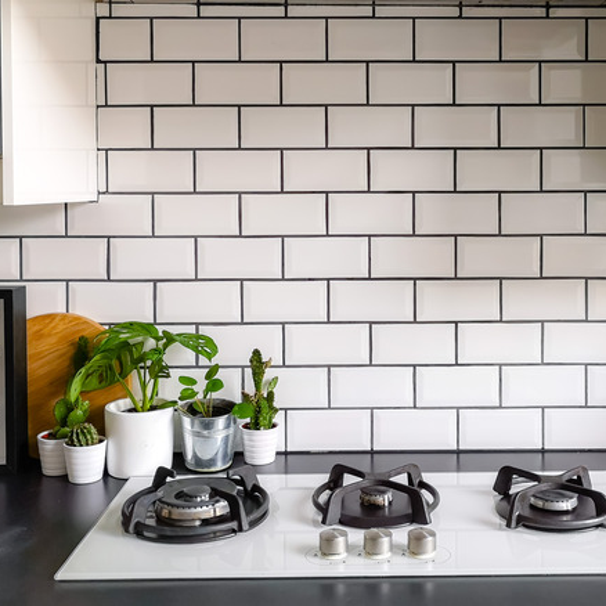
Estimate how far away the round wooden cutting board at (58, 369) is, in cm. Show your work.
Opposite edges: (38, 314), (37, 457)
Real size ≈ 27.7 cm
Size in pixels = √((38 − 37)² + (457 − 314)²) = 143 px
Focal length ≈ 930 px
Distance = focal length × real size ÷ size in pixels = 930 × 27.7 ÷ 143 = 180.1 cm
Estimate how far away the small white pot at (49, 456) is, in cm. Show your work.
Opposite edges: (50, 431), (52, 477)
Real size ≈ 8.4 cm
Size in pixels = √((52 − 50)² + (477 − 431)²) = 46 px
Distance = focal length × real size ÷ size in pixels = 930 × 8.4 ÷ 46 = 169.8 cm
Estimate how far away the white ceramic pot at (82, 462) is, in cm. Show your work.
Opposite edges: (84, 445), (84, 485)
Real size ≈ 7.0 cm
Size in pixels = 485 − 445 = 40 px
Distance = focal length × real size ÷ size in pixels = 930 × 7.0 ÷ 40 = 162.8 cm
